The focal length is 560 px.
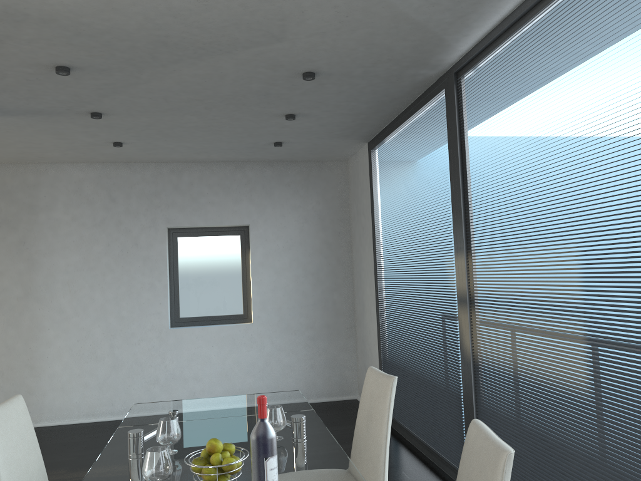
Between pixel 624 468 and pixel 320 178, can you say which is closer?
pixel 624 468

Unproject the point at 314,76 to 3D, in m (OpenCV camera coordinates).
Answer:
(-0.04, -1.05, 3.55)

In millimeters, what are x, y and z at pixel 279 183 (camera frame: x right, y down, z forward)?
(-462, -646, 6262)

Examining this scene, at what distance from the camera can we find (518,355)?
2.88 m

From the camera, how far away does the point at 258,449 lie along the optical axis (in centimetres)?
159

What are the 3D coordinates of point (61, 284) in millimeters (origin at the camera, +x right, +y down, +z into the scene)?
(-2692, 459, 5774)

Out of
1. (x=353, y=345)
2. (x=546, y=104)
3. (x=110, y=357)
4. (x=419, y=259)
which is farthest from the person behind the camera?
(x=353, y=345)

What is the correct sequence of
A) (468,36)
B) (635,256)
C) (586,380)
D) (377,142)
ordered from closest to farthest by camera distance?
1. (635,256)
2. (586,380)
3. (468,36)
4. (377,142)

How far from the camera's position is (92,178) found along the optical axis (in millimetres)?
5900

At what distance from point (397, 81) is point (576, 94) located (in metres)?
1.58

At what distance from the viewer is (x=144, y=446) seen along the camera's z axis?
7.53 ft

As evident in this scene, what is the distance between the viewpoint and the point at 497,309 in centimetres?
312

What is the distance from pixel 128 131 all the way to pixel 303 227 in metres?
2.25

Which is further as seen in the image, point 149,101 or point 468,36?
point 149,101

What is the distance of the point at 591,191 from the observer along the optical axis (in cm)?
227

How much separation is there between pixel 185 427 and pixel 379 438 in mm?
899

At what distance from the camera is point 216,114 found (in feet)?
14.3

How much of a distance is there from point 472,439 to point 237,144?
4.25 m

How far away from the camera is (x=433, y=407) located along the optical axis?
13.3 ft

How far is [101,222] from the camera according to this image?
5.89m

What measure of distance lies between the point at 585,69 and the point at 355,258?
158 inches

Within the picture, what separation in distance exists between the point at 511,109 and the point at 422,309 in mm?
1791

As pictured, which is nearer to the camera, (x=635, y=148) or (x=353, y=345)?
(x=635, y=148)
